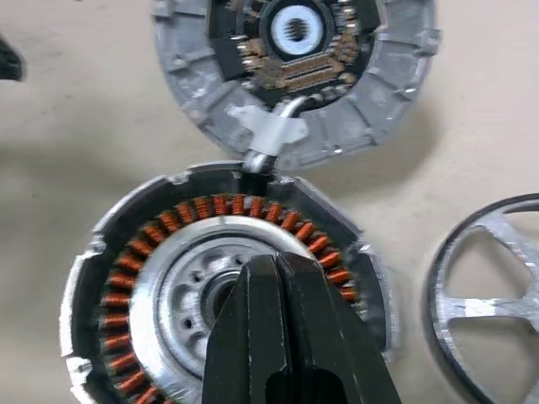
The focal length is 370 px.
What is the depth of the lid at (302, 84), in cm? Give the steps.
Actual size ≈ 8.5 cm
Opposite edges: (169, 84), (421, 84)
Size in pixels = 421 − 169 = 252 px
Depth = focal length × actual size / size in pixels = 370 × 8.5 / 252 = 12.5 cm
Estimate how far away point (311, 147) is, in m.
0.12
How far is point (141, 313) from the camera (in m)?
0.11
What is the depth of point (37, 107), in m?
0.17
